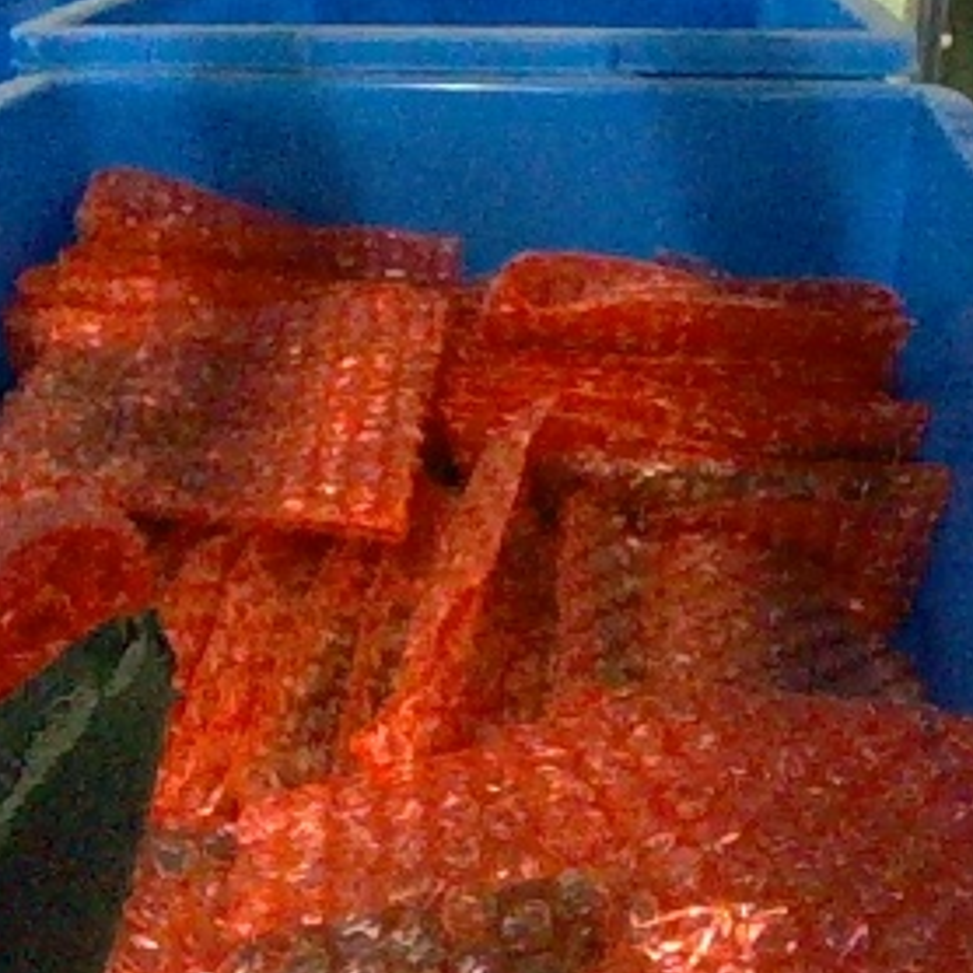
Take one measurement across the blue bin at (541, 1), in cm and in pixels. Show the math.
Actual size: about 34.7 cm
Opposite edges: (85, 1), (876, 1)
Apparent size = 876 - 85 = 791 px
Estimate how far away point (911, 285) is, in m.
0.487
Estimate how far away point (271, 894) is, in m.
0.248
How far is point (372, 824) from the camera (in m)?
0.260
